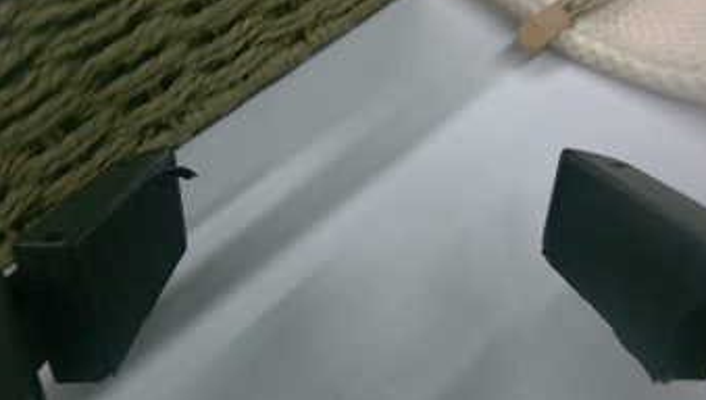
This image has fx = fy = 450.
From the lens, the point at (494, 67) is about 0.158 metres away.
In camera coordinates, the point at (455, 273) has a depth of 0.121 metres.
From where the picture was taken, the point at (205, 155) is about 0.146 metres away.
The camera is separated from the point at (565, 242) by 0.093 metres.
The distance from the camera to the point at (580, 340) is 0.111 metres.
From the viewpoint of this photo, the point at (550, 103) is 0.148 metres away.
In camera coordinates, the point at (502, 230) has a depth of 0.127 metres.
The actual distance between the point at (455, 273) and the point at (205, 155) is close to 0.087 metres.
